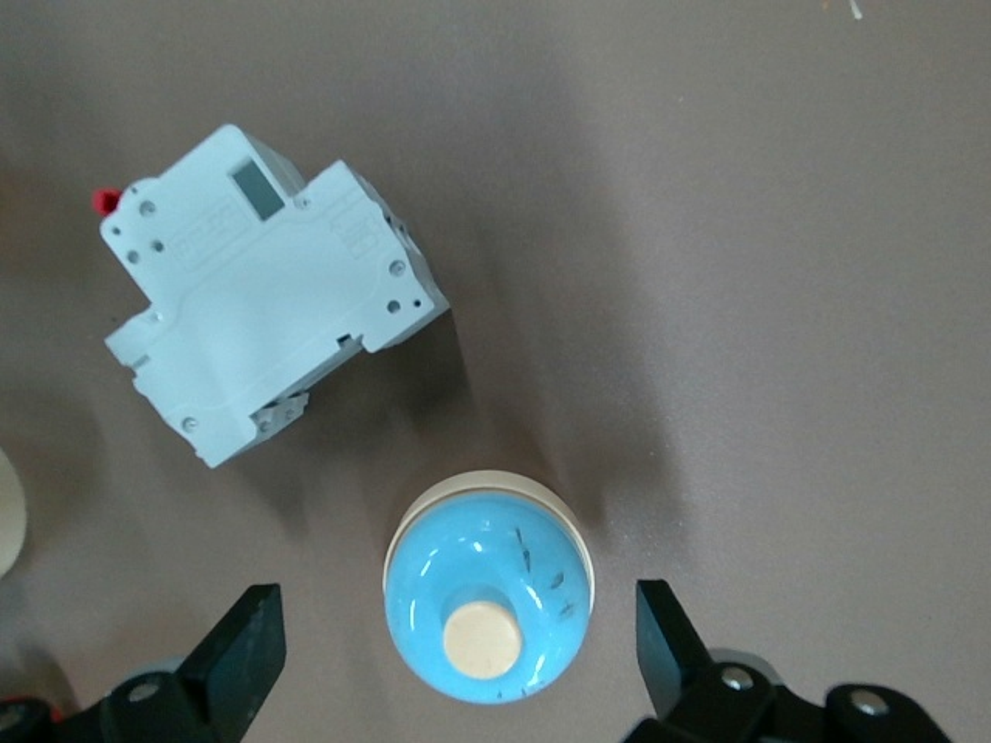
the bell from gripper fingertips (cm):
1.5
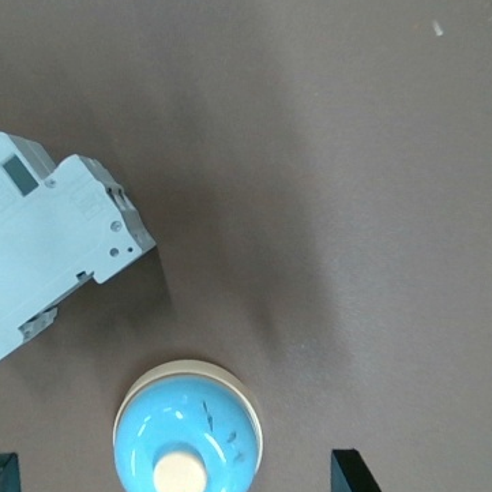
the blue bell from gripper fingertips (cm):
3.1
